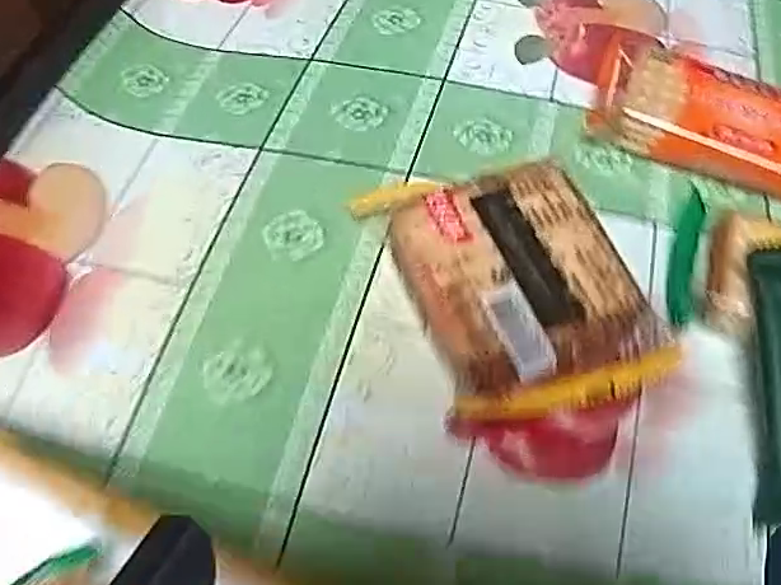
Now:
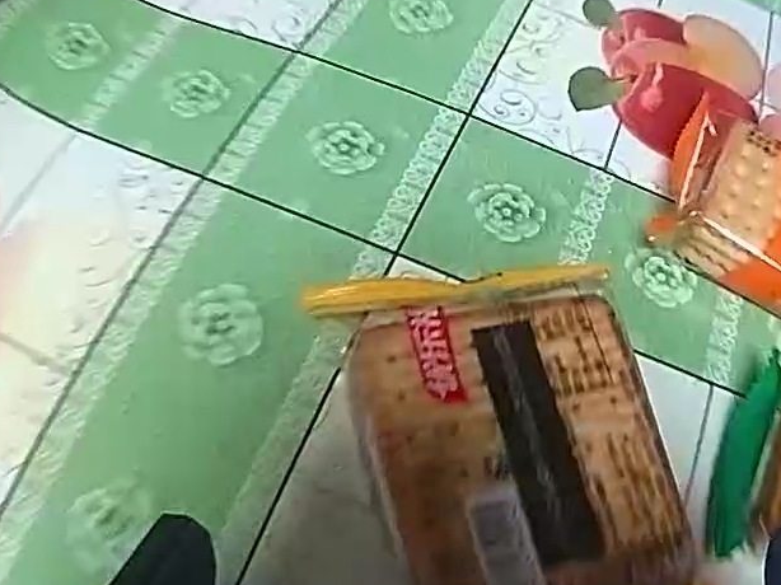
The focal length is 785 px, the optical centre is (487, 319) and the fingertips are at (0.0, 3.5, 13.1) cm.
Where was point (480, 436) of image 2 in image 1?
[486, 259]
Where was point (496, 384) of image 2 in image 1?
[491, 227]
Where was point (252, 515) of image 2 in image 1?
[335, 349]
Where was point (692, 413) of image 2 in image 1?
[643, 244]
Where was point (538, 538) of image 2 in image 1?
[537, 312]
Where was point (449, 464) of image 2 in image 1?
[468, 280]
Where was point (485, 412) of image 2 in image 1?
[487, 244]
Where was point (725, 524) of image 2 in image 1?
[679, 308]
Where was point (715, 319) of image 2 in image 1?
[650, 182]
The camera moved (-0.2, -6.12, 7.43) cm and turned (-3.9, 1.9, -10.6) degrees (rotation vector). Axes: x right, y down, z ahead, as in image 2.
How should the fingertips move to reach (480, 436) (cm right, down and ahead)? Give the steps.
Same point in image 1: (486, 259)
Lens distortion: small
Without the rotation = (486, 259) rotated by (3.9, -1.9, 10.6) degrees = (476, 204)
Parallax in y = 204 - 436 = -232 px
Pixels from centre = 204 - 319 = -115 px
Depth = (focal length × move down - pixels from centre × move ahead) / parallax = (785 × (-6.12) - (-115) × 7.43) / (-232) = (-4804.2 - (-854.45)) / (-232) = -3949.75 / (-232) = 17.0 cm
Right of the camera = (x - centre x) × depth / focal length = (480 - 487) × 17.0 / 785 = -0.2 cm
Down from the camera = (y - centre y) × depth / focal length = (436 - 319) × 17.0 / 785 = 2.5 cm
From the fingertips = (right, down, depth) - fingertips = (-0.2, 2.5, 17.0) - (0.0, 3.5, 13.1) = (-0.2, -1.0, 3.9) cm
Would closing now pinch that exact spot? no
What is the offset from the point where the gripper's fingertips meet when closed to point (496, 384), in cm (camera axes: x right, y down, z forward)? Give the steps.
Same point in image 1: (491, 227)
Lens distortion: small
Without the rotation = (491, 227) rotated by (3.9, -1.9, 10.6) degrees = (487, 173)
Parallax in y = 173 - 384 = -211 px
Pixels from centre = 173 - 319 = -146 px
Depth = (focal length × move down - pixels from centre × move ahead) / parallax = (785 × (-6.12) - (-146) × 7.43) / (-211) = (-4804.2 - (-1084.78)) / (-211) = -3719.42 / (-211) = 17.6 cm
Right of the camera = (x - centre x) × depth / focal length = (496 - 487) × 17.6 / 785 = 0.2 cm
Down from the camera = (y - centre y) × depth / focal length = (384 - 319) × 17.6 / 785 = 1.5 cm
From the fingertips = (right, down, depth) - fingertips = (0.2, 1.5, 17.6) - (0.0, 3.5, 13.1) = (0.2, -2.0, 4.5) cm
Would closing now pinch that exact spot? no
